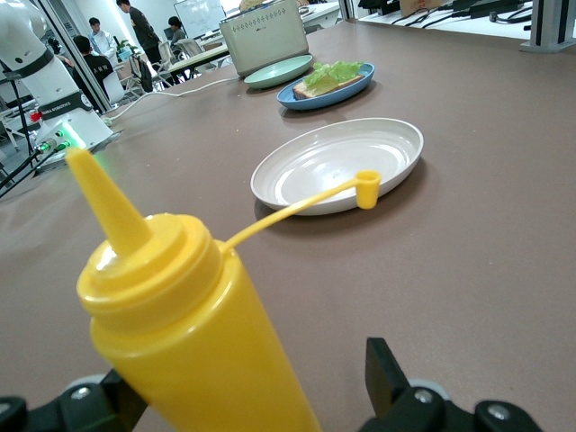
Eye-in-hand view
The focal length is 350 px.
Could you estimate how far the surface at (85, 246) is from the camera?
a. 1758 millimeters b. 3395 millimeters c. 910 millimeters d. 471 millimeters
d. 471 millimeters
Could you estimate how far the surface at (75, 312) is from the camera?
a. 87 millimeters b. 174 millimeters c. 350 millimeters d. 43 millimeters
c. 350 millimeters
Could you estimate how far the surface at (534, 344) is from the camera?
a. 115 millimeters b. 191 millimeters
b. 191 millimeters
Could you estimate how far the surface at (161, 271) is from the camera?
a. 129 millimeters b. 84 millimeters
b. 84 millimeters
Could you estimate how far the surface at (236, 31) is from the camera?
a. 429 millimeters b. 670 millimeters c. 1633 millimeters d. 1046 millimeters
d. 1046 millimeters
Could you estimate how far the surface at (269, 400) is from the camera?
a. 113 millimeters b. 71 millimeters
a. 113 millimeters
